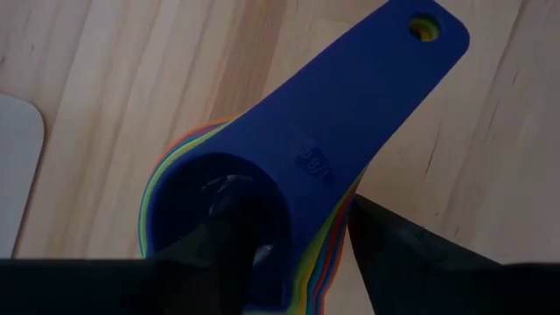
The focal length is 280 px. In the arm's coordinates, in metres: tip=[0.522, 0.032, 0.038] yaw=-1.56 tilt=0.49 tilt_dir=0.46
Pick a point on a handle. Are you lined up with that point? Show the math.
Handle: at (350, 165)
Where the gripper would land: (308, 209)
Offset right in the image ~ 0.016 m
Offset up in the image ~ 0.014 m
Image right, in the arm's axes = (cos(yaw), sin(yaw)) = (cos(-1.56), sin(-1.56)) = (0.011, -1.000)
Image up, in the arm's axes = (-sin(yaw), cos(yaw)) = (1.000, 0.011)
Move = offset right * image right + offset up * image up = 0.016 * (0.011, -1.000) + 0.014 * (1.000, 0.011) = (0.014, -0.016) m
New position = tip + move = (0.522, 0.032) + (0.014, -0.016) = (0.536, 0.016) m
Distance to move = sqrt(0.014**2 + (-0.016)**2) = 0.021 m
Lined up (within 0.02 m)? 0.021 >= 0.02, so no
